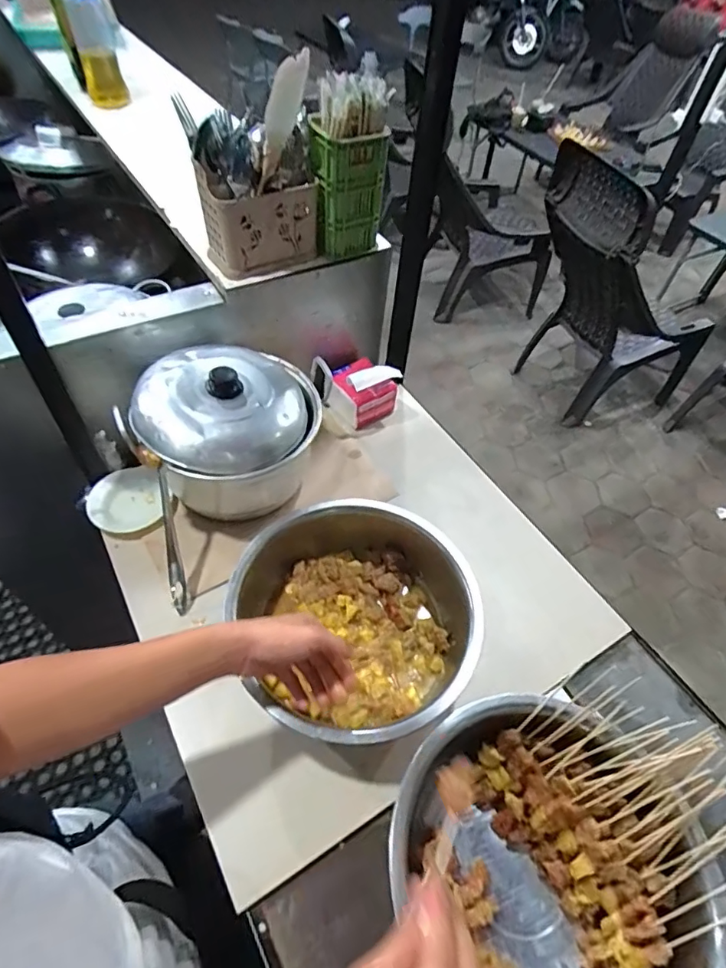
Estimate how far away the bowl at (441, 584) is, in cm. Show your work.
Edge pixels: (224, 617), (484, 617)
True size ≈ 33.0 cm
Size in pixels = 484 − 224 = 260 px
Focal length ≈ 510 px
Depth = focal length × true size ÷ size in pixels = 510 × 33.0 ÷ 260 = 64.7 cm
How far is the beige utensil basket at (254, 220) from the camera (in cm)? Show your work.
Edge pixels: (202, 214), (317, 214)
True size ≈ 17.1 cm
Size in pixels = 317 − 202 = 115 px
Depth = focal length × true size ÷ size in pixels = 510 × 17.1 ÷ 115 = 75.8 cm
